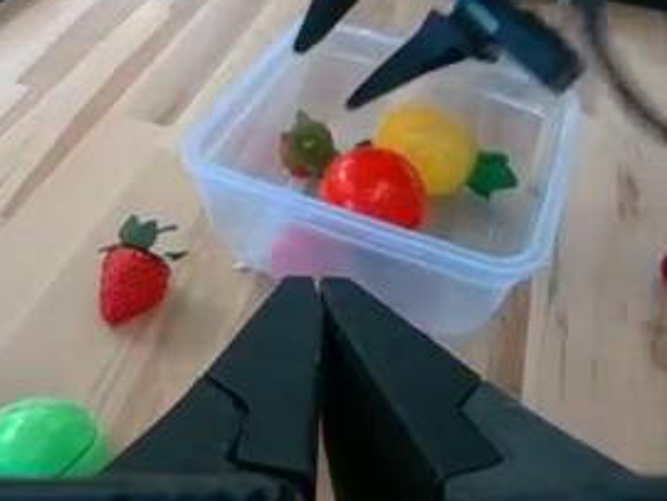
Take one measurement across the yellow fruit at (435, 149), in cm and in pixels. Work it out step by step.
Physical size ≈ 5.4 cm
Edges: (392, 111), (467, 178)
Size in pixels = sqrt((467 - 392)^2 + (178 - 111)^2) = 101 px
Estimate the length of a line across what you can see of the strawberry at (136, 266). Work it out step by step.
Physical size ≈ 5.3 cm
Edges: (111, 321), (157, 222)
Size in pixels = sqrt((157 - 111)^2 + (321 - 222)^2) = 109 px
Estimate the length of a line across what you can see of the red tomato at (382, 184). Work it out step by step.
Physical size ≈ 5.0 cm
Edges: (328, 168), (425, 197)
Size in pixels = sqrt((425 - 328)^2 + (197 - 168)^2) = 101 px
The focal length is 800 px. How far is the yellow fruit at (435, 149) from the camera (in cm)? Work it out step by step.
Depth = focal length * physical size / size in pixels = 800 * 5.4 / 101 = 42.8 cm
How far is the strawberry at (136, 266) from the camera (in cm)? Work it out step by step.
Depth = focal length * physical size / size in pixels = 800 * 5.3 / 109 = 38.9 cm
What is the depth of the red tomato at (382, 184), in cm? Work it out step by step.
Depth = focal length * physical size / size in pixels = 800 * 5.0 / 101 = 39.6 cm
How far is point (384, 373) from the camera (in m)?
0.076
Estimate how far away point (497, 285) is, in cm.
31.9
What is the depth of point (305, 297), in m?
0.098
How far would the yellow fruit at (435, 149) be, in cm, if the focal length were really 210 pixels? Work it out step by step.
Depth = focal length * physical size / size in pixels = 210 * 5.4 / 101 = 11.2 cm
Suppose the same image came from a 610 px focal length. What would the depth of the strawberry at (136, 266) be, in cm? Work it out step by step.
Depth = focal length * physical size / size in pixels = 610 * 5.3 / 109 = 29.7 cm
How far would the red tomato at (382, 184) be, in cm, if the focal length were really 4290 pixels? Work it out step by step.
Depth = focal length * physical size / size in pixels = 4290 * 5.0 / 101 = 212.4 cm
